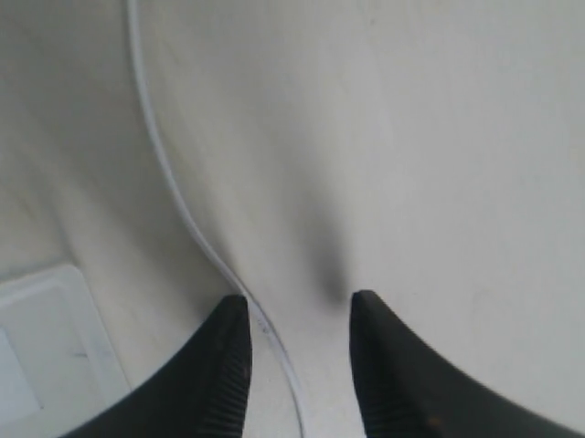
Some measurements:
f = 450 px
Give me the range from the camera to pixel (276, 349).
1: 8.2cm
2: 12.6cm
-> 2
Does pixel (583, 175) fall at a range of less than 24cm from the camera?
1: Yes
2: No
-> 1
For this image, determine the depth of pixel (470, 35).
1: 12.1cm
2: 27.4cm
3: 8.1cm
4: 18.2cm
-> 1
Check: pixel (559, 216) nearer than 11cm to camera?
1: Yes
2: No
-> 2
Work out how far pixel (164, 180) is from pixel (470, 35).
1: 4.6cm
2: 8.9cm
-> 2
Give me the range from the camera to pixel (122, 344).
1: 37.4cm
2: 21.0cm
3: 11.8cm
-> 3
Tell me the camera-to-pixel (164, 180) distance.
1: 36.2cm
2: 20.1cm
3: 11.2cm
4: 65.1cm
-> 3
